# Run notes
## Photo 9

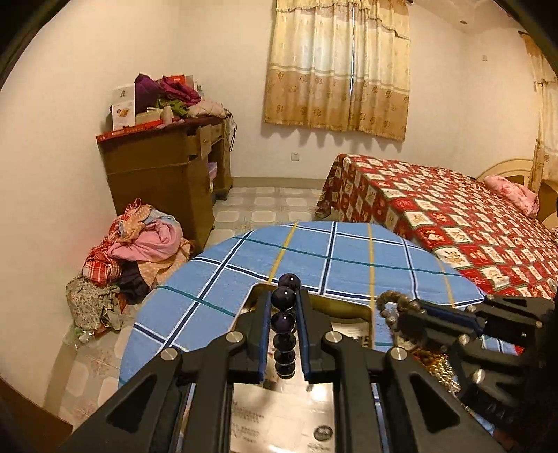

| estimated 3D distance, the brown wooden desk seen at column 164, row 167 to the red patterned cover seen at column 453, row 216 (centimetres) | 129.0 |
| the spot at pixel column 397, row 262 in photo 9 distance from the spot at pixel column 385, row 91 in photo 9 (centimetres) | 212.2 |
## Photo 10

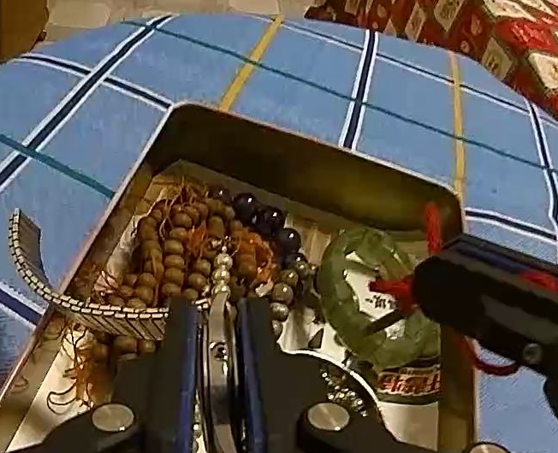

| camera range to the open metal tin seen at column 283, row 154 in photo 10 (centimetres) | 25.5 |
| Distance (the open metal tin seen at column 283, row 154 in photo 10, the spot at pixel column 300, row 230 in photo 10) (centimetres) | 3.9 |
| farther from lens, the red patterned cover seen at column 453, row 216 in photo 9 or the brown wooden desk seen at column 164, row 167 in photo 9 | brown wooden desk |
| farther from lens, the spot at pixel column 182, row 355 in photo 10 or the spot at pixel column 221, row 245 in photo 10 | spot at pixel column 221, row 245 in photo 10 |
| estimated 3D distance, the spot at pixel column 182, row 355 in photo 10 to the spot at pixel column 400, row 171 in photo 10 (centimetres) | 17.7 |
